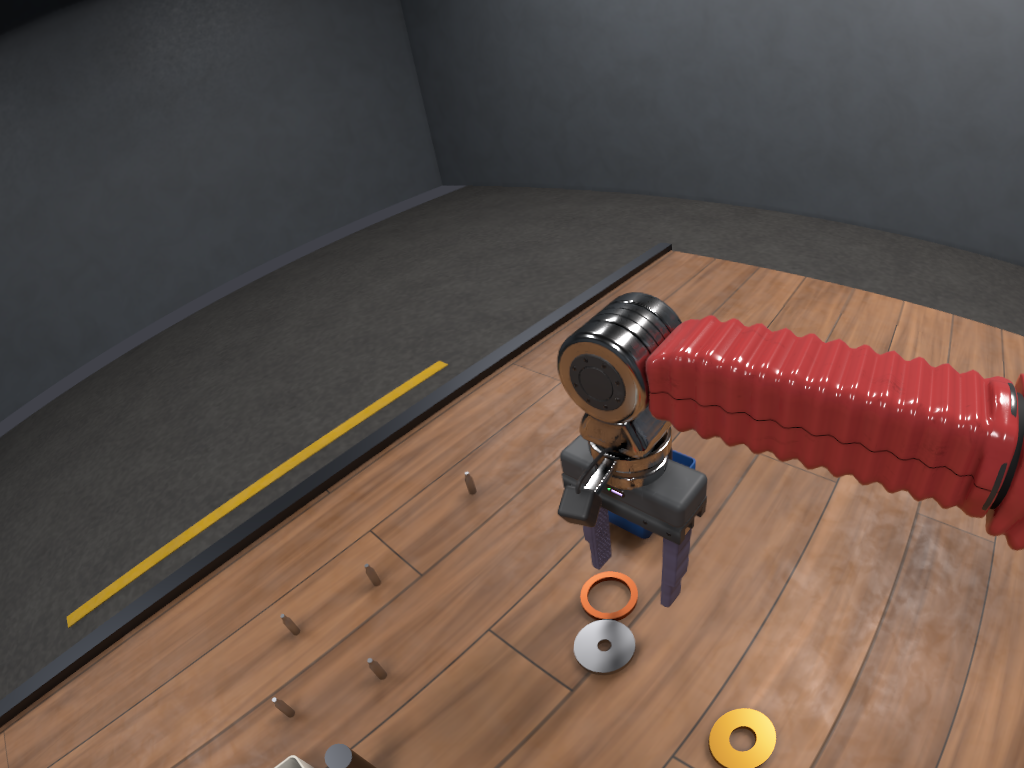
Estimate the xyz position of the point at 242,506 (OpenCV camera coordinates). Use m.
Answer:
(-1.238, 0.563, 2.187)

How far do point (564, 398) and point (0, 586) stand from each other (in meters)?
3.32

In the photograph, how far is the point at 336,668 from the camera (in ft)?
1.84

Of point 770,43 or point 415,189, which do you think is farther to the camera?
point 415,189

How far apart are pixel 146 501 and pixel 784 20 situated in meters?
5.47

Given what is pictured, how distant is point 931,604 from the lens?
454 mm

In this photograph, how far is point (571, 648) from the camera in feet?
1.78

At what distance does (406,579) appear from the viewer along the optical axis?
66.6 cm

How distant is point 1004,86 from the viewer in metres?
2.17

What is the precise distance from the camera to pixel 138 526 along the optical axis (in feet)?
7.10

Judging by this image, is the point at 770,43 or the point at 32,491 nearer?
the point at 32,491

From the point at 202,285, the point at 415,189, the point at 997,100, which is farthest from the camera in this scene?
the point at 415,189

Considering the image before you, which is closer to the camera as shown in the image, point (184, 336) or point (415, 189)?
point (184, 336)

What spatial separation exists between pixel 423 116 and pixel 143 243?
4.05 metres

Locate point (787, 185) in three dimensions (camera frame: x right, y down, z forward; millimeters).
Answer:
(2386, -1719, 3966)

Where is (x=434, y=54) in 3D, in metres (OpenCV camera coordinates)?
(-1.005, -4.271, 5.941)

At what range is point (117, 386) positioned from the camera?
146.19 inches

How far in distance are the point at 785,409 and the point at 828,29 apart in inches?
175.39

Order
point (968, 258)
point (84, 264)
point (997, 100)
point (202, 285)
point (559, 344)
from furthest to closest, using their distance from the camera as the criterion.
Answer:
point (202, 285) > point (84, 264) > point (968, 258) > point (997, 100) > point (559, 344)

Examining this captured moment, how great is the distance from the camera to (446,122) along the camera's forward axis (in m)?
6.50

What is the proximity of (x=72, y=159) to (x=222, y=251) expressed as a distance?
210.3 cm

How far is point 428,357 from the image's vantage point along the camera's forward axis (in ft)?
9.89

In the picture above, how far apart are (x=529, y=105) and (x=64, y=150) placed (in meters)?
5.11
